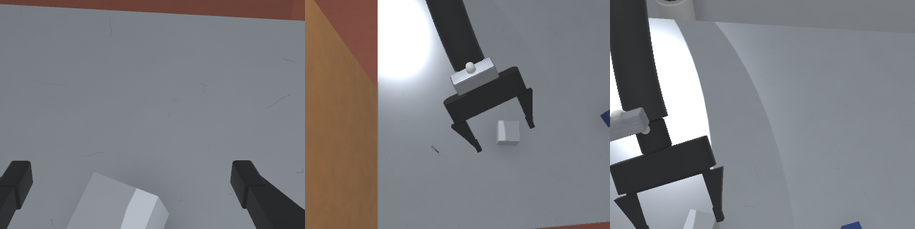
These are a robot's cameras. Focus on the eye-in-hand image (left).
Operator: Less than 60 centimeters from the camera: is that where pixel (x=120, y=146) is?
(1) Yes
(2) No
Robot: 1
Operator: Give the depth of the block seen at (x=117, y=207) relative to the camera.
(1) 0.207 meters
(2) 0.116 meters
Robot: 1
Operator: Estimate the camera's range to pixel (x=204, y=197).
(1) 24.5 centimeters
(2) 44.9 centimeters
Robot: 1
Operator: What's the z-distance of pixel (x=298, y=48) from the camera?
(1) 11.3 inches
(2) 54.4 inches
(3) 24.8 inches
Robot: 1
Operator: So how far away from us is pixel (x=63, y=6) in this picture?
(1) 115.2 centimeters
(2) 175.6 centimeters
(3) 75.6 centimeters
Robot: 2
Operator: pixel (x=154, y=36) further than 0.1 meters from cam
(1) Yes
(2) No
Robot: 1
